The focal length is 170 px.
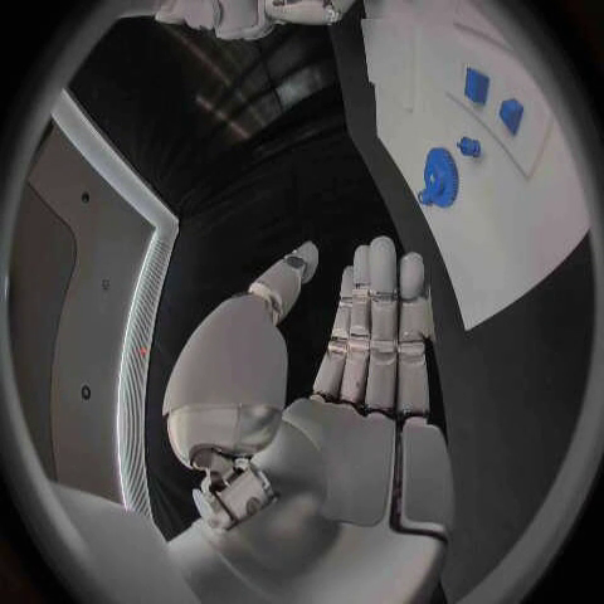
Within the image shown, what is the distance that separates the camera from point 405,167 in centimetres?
22.5

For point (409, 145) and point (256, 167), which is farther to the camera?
point (256, 167)

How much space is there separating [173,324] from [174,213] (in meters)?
0.948

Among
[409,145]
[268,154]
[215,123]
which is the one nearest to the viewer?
[409,145]

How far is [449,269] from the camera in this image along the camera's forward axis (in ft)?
0.580

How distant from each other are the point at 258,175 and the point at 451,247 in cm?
138.0

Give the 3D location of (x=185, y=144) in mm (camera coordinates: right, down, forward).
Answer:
(-895, -955, 907)

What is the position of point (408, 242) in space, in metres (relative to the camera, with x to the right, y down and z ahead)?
(0.217, -0.098, 0.310)

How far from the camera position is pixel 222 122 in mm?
891

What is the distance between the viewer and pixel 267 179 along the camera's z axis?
3.730 feet

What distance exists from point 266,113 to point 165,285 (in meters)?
1.351

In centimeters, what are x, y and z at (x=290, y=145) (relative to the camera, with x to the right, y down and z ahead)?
(-10.5, -96.7, 112.3)

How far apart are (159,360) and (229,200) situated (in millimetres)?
1122

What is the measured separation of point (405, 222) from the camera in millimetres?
296

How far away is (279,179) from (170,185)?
1039mm

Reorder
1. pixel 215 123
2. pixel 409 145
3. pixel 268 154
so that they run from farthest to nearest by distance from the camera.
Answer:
1. pixel 268 154
2. pixel 215 123
3. pixel 409 145

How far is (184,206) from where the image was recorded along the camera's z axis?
1.365 metres

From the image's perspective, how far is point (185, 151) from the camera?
0.955m

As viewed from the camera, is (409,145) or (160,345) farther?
(160,345)

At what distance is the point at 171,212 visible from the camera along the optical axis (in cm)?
130.0

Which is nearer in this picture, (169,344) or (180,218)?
(169,344)

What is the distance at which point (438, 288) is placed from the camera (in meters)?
0.228

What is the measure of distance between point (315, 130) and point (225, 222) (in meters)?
0.866
